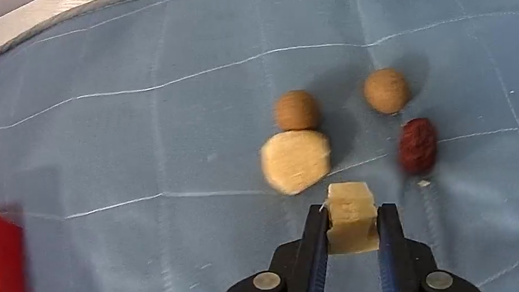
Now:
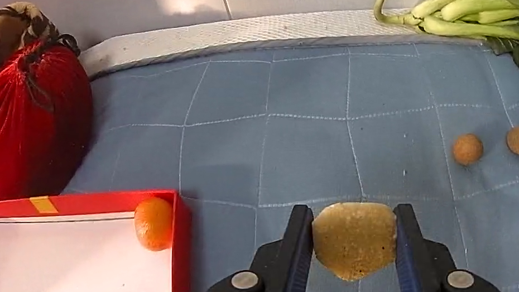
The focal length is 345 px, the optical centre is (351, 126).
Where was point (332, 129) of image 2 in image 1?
[135, 105]
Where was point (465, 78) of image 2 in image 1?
[314, 7]
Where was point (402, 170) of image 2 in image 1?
[211, 153]
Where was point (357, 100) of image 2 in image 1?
[167, 60]
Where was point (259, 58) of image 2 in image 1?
[79, 27]
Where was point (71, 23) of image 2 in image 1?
out of view
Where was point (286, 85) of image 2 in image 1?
[97, 55]
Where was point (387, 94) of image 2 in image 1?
[204, 45]
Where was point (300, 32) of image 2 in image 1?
out of view
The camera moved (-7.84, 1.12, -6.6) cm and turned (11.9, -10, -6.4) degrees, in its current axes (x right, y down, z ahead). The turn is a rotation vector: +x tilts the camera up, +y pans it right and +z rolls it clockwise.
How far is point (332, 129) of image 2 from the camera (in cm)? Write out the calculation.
In image 1: (135, 105)
Lens distortion: too large to triangulate
Depth ≈ 25.5 cm
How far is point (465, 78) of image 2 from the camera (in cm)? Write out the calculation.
In image 1: (314, 7)
Lens distortion: too large to triangulate
Depth ≈ 28.4 cm
